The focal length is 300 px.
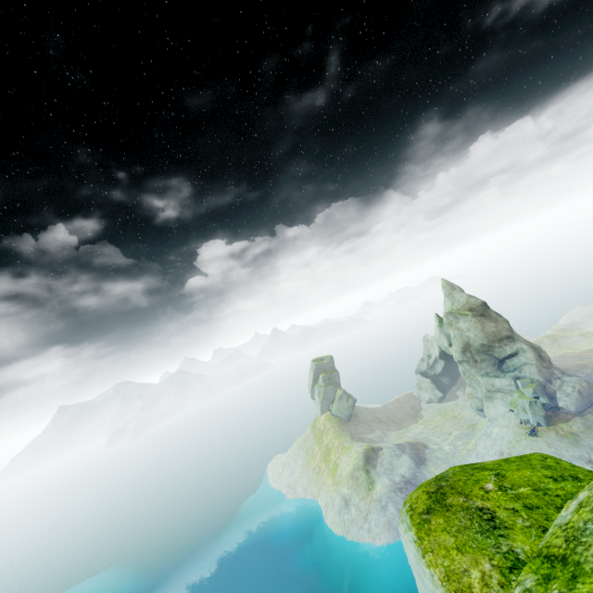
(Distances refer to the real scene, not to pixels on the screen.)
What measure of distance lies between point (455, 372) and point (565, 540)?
91195mm

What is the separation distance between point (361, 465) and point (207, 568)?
139 ft

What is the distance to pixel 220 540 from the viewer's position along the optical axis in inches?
2844

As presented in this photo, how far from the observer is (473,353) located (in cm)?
6188

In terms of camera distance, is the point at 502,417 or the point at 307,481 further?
the point at 307,481

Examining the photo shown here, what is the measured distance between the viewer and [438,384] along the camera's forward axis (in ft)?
256

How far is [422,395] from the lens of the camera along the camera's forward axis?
3083 inches

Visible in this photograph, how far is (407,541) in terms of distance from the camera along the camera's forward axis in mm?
2268

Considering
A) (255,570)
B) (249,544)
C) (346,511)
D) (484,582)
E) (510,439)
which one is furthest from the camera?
(249,544)

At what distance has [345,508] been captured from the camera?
54750mm

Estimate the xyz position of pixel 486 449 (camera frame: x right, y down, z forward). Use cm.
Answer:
(3361, 2707, 5234)

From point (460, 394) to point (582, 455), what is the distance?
103 feet

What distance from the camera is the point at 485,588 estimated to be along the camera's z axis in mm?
1522

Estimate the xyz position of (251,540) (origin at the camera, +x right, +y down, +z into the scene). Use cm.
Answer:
(-1033, 5615, 6819)

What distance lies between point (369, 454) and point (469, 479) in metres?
67.8

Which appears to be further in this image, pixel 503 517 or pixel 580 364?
pixel 580 364

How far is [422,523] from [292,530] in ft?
260

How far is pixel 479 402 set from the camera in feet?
204

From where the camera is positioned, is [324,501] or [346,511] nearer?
[346,511]

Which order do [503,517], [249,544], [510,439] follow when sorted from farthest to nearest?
[249,544]
[510,439]
[503,517]

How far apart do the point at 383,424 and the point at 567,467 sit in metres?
83.8

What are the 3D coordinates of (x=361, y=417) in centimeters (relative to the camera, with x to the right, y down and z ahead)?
(1728, 3199, 7844)

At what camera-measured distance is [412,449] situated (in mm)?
60906
